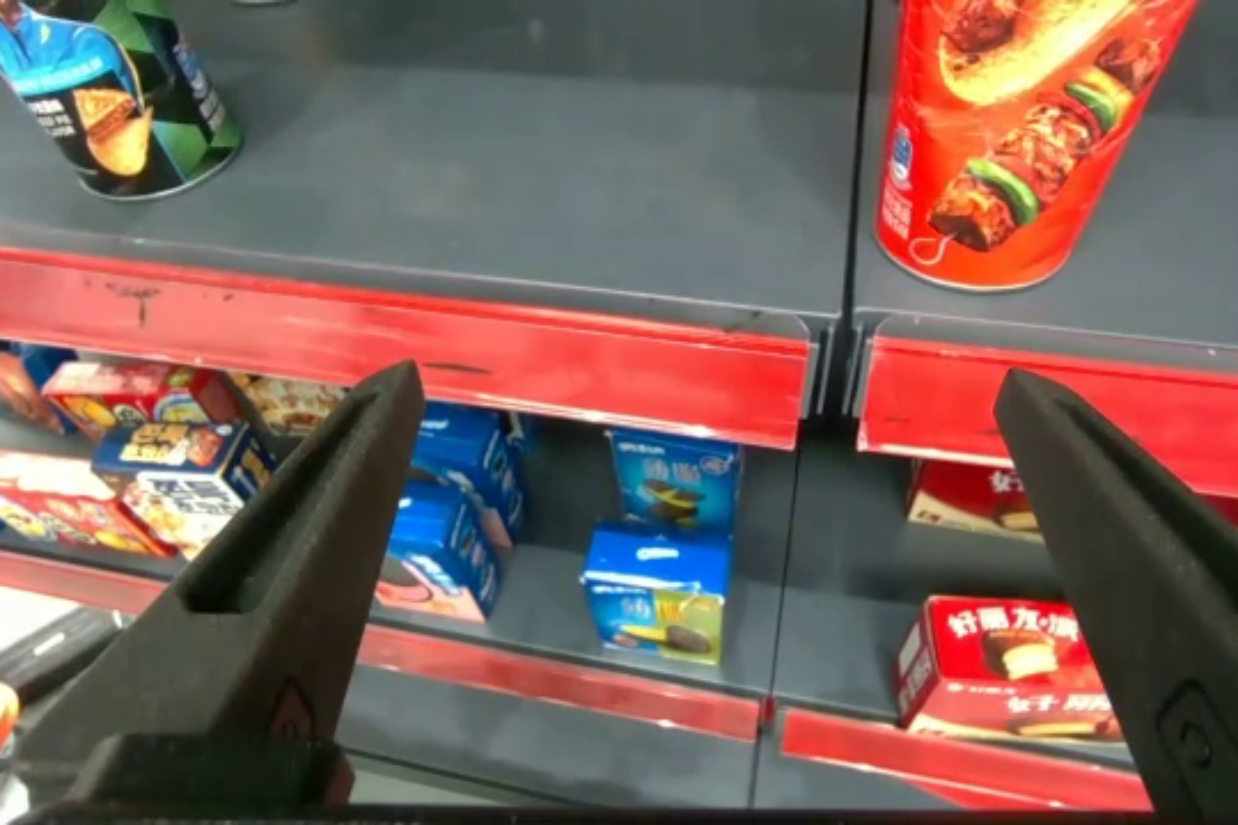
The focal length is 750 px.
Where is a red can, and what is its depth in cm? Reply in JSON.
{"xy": [1028, 72], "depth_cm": 19.1}
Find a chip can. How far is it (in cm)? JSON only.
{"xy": [97, 60], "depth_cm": 26.6}
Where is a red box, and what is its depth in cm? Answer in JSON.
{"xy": [993, 665], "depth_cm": 44.5}
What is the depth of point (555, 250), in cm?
27.2
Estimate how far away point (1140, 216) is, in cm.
26.5
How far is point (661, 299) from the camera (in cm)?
25.4
